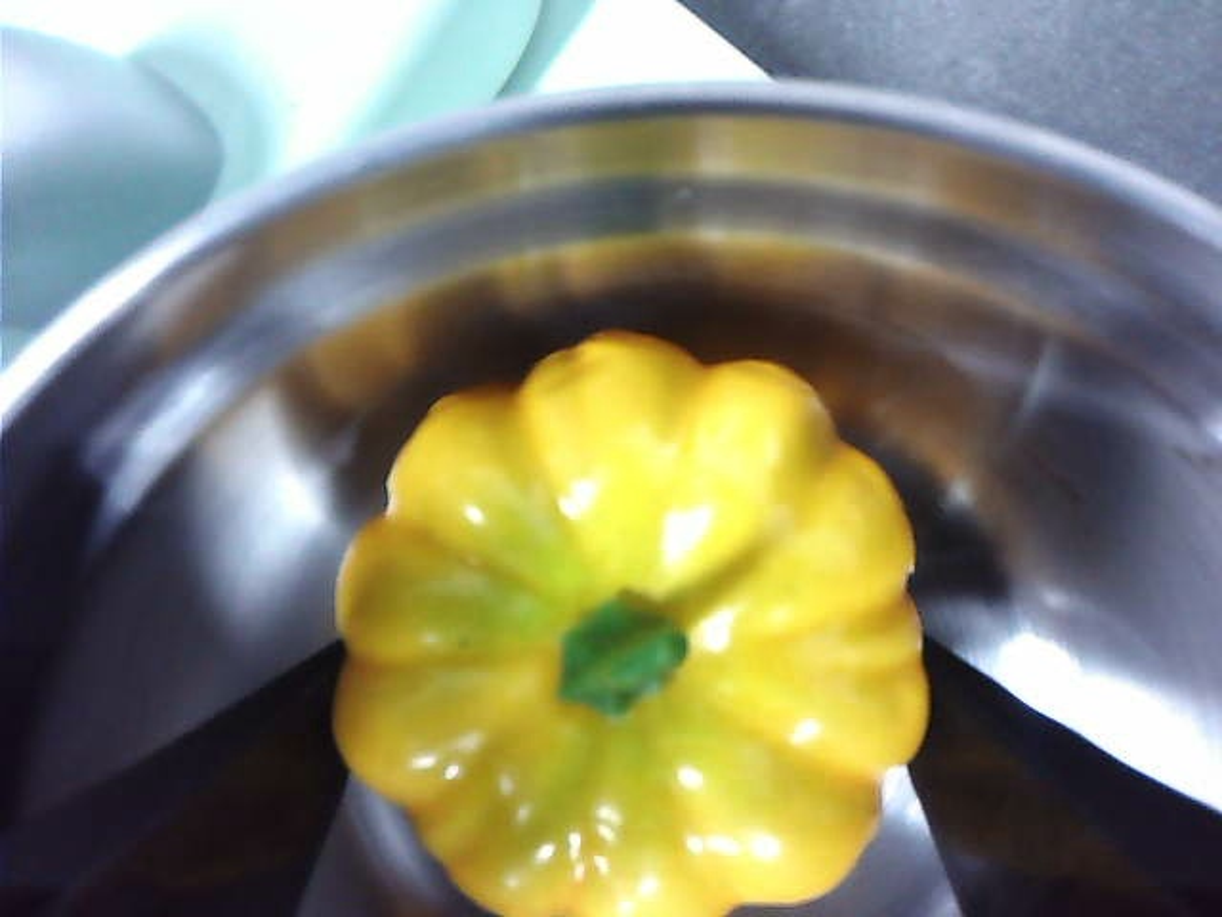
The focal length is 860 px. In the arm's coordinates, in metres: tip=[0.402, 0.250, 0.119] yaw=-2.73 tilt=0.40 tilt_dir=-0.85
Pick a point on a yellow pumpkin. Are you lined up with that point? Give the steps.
Yellow pumpkin: at (632, 631)
Spot straight below the gripper: (633, 662)
Offset right in the image ≈ 0.003 m
Offset up in the image ≈ 0.010 m
Image right, in the arm's axes = (cos(yaw), sin(yaw)) = (cos(-2.73), sin(-2.73)) = (-0.916, -0.400)
Image up, in the arm's axes = (-sin(yaw), cos(yaw)) = (0.400, -0.916)
Move = offset right × image right + offset up × image up = 0.003 × (-0.916, -0.400) + 0.010 × (0.400, -0.916) = (0.001, -0.010) m
New position = tip + move = (0.402, 0.250) + (0.001, -0.010) = (0.403, 0.240) m
Length of the move = √(0.001² + (-0.010)²) = 0.010 m
Lined up (within 0.02 m)? 0.010 < 0.02, so yes
